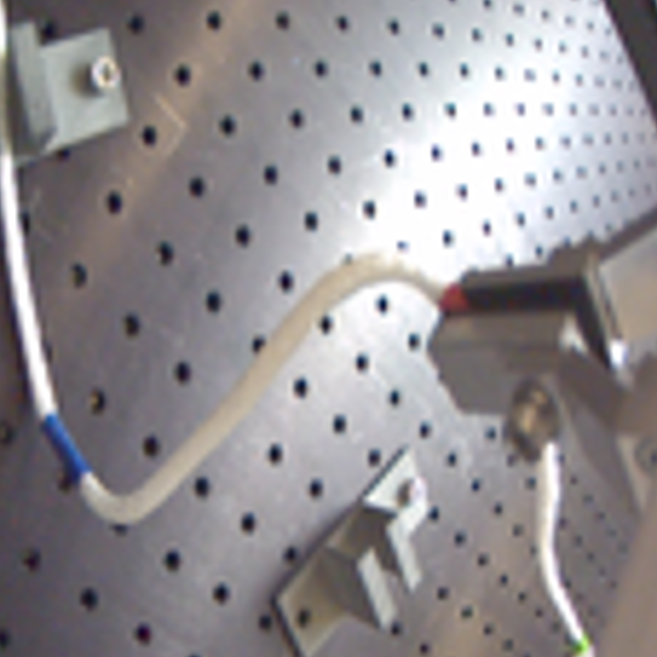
From the lens, pixel (x=400, y=429) is about 0.291 metres away.
Out of pixel (x=342, y=377) and pixel (x=25, y=112), closest to the camera is pixel (x=25, y=112).
Depth-wise, of pixel (x=54, y=515) and pixel (x=527, y=37), the nearer is pixel (x=54, y=515).
From the lens, pixel (x=66, y=106) is about 0.193 metres away.
A string stretched from pixel (x=342, y=377) to pixel (x=400, y=429) would measure 0.041 metres.
The z-distance from the camera to pixel (x=579, y=175) is 0.409 metres.
